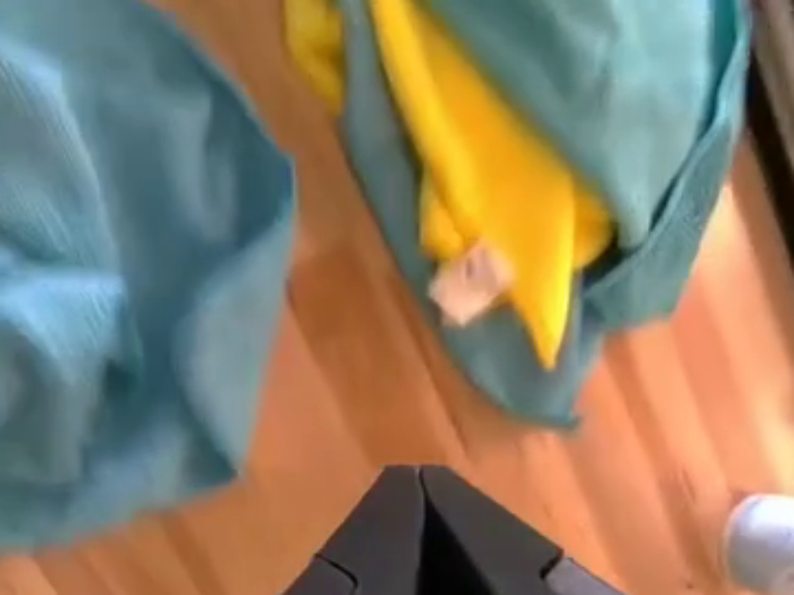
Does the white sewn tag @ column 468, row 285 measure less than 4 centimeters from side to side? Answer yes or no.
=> Yes.
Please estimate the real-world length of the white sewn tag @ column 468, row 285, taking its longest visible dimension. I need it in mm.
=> 33 millimeters.
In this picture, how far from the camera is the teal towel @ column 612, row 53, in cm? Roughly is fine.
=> 27 centimeters.
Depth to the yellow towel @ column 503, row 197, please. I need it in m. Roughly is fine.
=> 0.29 meters.
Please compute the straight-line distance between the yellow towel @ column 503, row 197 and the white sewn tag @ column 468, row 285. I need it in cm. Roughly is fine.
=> 4 centimeters.
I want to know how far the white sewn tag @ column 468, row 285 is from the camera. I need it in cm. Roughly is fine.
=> 29 centimeters.
